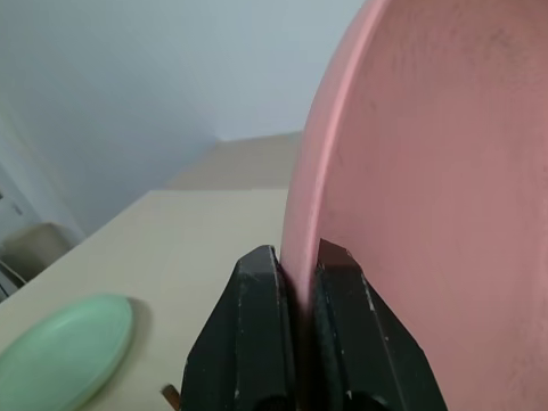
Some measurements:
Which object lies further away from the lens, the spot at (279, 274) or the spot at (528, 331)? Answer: the spot at (528, 331)
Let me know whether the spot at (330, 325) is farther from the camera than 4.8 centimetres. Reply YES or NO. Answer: YES
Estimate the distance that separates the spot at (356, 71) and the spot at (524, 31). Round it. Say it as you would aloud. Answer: eleven centimetres
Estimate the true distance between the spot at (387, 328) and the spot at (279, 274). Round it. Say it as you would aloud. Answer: two centimetres
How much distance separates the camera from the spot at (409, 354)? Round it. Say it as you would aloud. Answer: seven centimetres
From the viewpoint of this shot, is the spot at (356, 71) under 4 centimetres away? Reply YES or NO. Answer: NO
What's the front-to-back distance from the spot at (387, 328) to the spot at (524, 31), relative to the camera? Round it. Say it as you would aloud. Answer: ten centimetres
